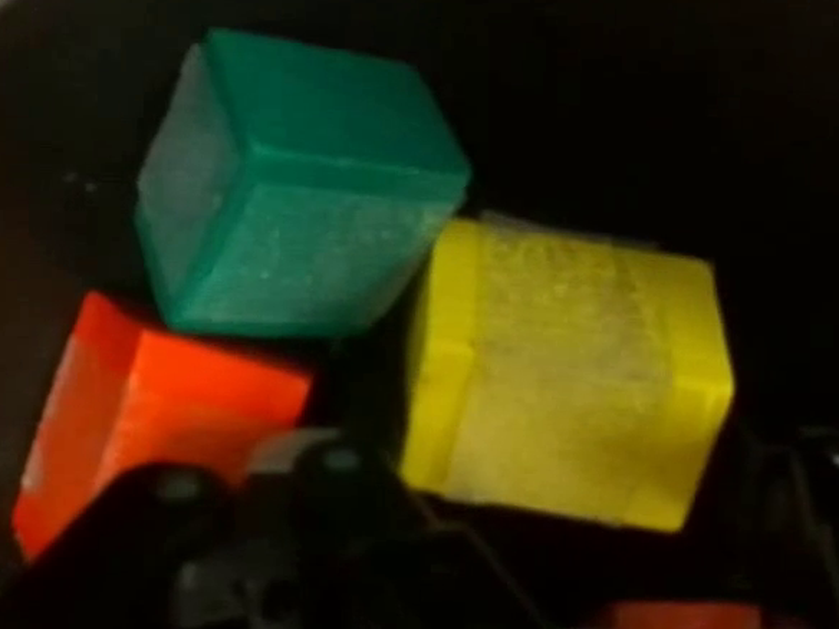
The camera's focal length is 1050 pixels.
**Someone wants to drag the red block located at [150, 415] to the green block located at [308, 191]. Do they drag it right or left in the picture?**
right

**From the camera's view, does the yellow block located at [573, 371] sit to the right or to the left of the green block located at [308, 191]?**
right

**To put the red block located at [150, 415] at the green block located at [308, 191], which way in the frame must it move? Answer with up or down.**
up

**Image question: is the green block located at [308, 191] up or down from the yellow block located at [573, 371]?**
up

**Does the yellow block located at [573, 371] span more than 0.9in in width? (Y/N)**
Y

